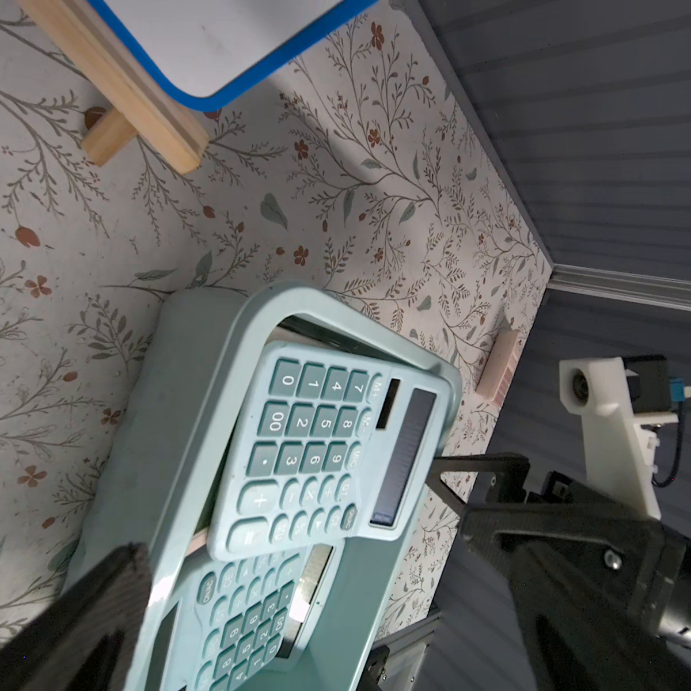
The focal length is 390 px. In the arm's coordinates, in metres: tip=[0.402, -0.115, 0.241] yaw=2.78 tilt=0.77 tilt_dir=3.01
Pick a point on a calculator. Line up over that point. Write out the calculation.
Calculator: pixel (335, 437)
Where the gripper would land: (86, 349)
Gap right in the image ≈ 0.099 m
Gap up in the image ≈ -0.048 m
Image right, in the arm's axes = (cos(yaw), sin(yaw)) = (cos(2.78), sin(2.78)) = (-0.935, 0.354)
Image up, in the arm's axes = (-sin(yaw), cos(yaw)) = (-0.354, -0.935)
Move = gap right × image right + gap up × image up = 0.099 × (-0.935, 0.354) + (-0.048) × (-0.354, -0.935) = (-0.076, 0.080) m
Goal = tip + move = (0.402, -0.115) + (-0.076, 0.080) = (0.326, -0.035) m
Length of the move = √((-0.076)² + 0.080²) = 0.110 m
Lined up before the move (within 0.02 m)? 0.110 ≥ 0.02, so no
